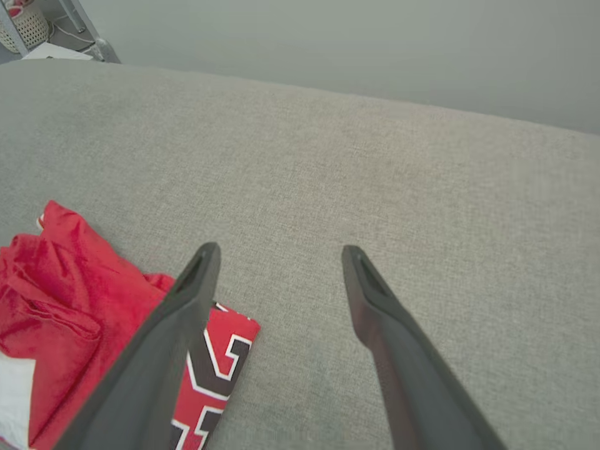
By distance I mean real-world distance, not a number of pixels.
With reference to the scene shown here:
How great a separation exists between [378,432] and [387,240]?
5.42 inches

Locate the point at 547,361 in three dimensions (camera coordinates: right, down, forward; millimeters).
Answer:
(168, 93, 220)

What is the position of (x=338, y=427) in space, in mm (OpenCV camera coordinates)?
(25, 132, 203)

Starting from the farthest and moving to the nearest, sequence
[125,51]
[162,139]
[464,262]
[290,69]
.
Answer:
1. [125,51]
2. [290,69]
3. [162,139]
4. [464,262]

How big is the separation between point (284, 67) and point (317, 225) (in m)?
0.430

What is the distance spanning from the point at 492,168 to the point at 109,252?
35.4cm

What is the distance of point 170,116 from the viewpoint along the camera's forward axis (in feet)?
1.156

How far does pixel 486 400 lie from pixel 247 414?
0.158 metres

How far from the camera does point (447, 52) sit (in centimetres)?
46.1

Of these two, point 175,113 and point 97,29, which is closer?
point 175,113

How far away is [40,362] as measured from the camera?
196mm

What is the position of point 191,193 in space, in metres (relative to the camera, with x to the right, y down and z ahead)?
(-0.106, -0.031, 0.291)

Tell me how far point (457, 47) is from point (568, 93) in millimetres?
169

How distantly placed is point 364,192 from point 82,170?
30.0 centimetres

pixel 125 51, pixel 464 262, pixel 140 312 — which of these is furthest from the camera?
pixel 125 51

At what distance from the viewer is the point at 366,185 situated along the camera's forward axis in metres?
0.293

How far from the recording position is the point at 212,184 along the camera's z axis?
29.6 cm

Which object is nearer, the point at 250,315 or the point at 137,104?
the point at 250,315

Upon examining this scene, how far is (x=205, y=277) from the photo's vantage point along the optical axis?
0.297 ft

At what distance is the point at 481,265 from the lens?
0.834 ft

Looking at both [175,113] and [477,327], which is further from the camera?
[175,113]

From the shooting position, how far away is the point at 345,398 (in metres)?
0.210

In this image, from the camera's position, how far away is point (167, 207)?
285 millimetres
